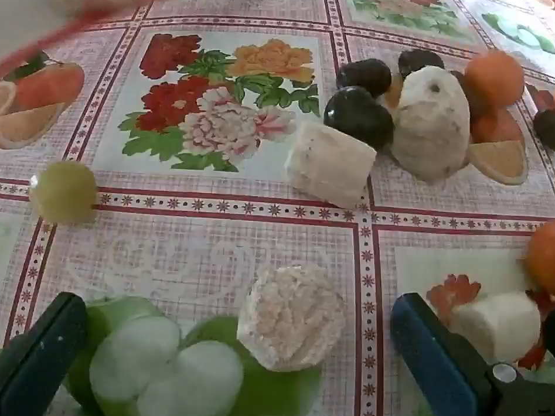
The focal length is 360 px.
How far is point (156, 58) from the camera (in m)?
0.175
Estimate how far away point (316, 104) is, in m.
0.158
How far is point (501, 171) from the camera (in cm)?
14.0
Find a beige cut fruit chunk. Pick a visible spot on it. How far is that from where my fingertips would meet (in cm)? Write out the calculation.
Where the fingertips would meet: at (239, 286), depth ~ 13.1 cm
Beige cut fruit chunk: at (326, 164), depth ~ 11.5 cm
Forward = object depth - fingertip depth = 11.5 - 13.1 = -1.6 cm
Right of the fingertips ~ 2.8 cm
Down from the fingertips ~ -4.4 cm
Straight-line distance = sqrt(forward**2 + right**2 + down**2) = sqrt((-1.6)**2 + 2.8**2 + (-4.4)**2) = 5.5 cm
